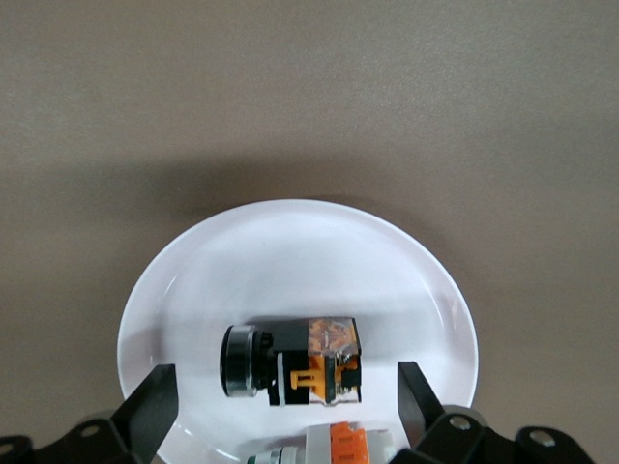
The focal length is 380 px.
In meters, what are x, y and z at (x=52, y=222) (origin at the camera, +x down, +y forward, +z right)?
(-0.006, 0.196, -0.137)

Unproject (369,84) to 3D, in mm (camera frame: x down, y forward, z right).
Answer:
(-70, 175, 27)

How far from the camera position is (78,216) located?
19.5 cm

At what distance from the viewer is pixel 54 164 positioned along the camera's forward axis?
188mm

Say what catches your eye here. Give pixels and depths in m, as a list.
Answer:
- orange switch (291, 362): 0.172 m

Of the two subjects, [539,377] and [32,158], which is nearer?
[32,158]

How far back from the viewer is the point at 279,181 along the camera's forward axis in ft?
0.616

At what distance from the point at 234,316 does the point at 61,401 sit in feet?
0.407

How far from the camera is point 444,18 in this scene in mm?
167

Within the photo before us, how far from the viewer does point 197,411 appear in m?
0.217

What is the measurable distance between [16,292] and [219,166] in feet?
0.448

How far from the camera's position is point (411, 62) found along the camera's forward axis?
0.564ft

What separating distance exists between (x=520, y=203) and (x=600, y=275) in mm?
60

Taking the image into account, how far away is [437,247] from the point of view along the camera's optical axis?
0.638 feet

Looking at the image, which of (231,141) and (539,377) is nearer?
(231,141)

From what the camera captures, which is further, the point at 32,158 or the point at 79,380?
the point at 79,380

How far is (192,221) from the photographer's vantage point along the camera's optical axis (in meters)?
0.194

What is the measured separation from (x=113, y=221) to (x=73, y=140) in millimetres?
44
